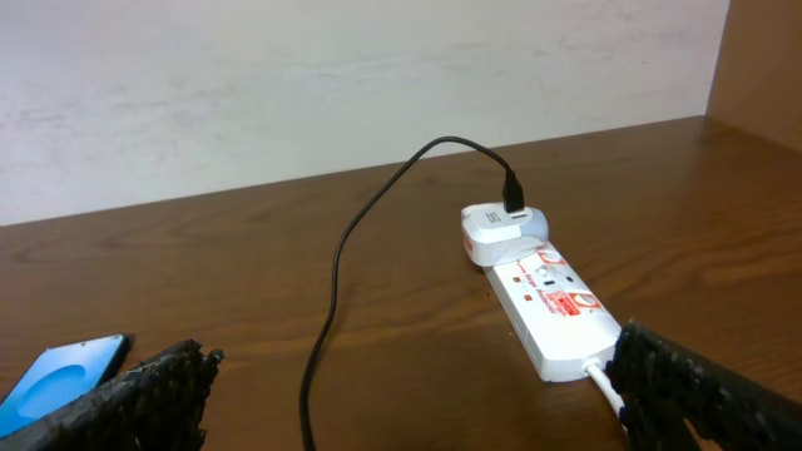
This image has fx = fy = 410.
Question: How far are you from the phone? Measure from the fingertips. (in centimetres)
Answer: 36.0 centimetres.

Question: Measure the sideways offset of the white adapter located at (567, 327) from the jaws. (in centimetres)
Answer: 11.6 centimetres to the right.

Question: After going 7.5 centimetres forward, am I still short of the white adapter located at (567, 327)?
Answer: Yes.

